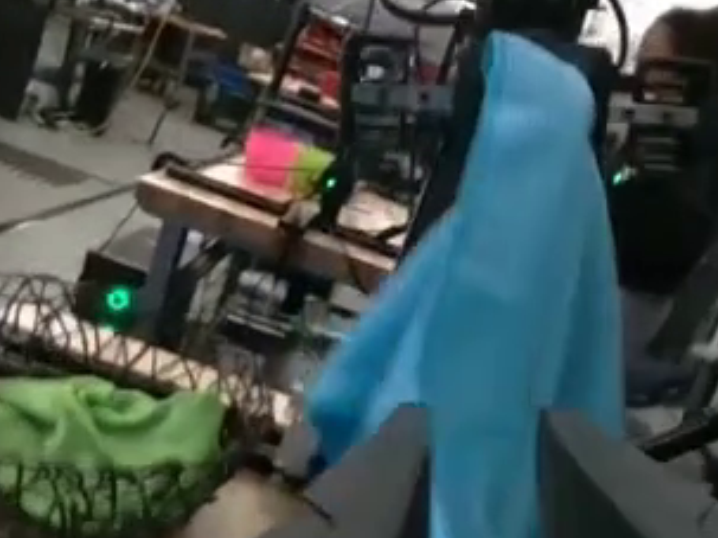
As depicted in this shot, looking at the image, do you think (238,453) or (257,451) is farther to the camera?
(257,451)

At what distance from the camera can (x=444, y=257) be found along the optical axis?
269 millimetres

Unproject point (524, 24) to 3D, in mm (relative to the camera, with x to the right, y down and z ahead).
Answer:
(86, -125, 394)

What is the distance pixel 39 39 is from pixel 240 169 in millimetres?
3906

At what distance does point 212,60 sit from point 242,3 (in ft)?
1.549

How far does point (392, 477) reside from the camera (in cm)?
7.9

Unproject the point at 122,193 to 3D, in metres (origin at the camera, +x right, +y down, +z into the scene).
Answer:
(-1.441, -0.458, 4.875)

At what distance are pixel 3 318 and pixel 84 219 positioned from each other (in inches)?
142.45

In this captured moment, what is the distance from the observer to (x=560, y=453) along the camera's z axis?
0.088 metres

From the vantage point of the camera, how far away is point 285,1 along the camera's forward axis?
5653mm

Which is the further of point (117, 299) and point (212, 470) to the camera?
point (117, 299)

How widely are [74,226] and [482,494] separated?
13.414 ft

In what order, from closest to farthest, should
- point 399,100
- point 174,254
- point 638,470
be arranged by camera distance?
point 638,470, point 399,100, point 174,254

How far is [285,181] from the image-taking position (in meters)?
2.171

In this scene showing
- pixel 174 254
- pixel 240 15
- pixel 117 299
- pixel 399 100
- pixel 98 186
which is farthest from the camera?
pixel 240 15

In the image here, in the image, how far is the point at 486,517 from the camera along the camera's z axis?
0.799 ft

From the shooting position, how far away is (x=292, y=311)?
2863 millimetres

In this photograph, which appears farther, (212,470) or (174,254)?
(174,254)

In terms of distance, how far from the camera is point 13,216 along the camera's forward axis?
3.858 metres

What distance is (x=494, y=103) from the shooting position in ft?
0.949

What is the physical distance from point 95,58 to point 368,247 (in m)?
4.540

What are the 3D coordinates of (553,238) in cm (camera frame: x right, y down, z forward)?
(7.0, -1.1, 27.0)

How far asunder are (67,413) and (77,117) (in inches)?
220.70
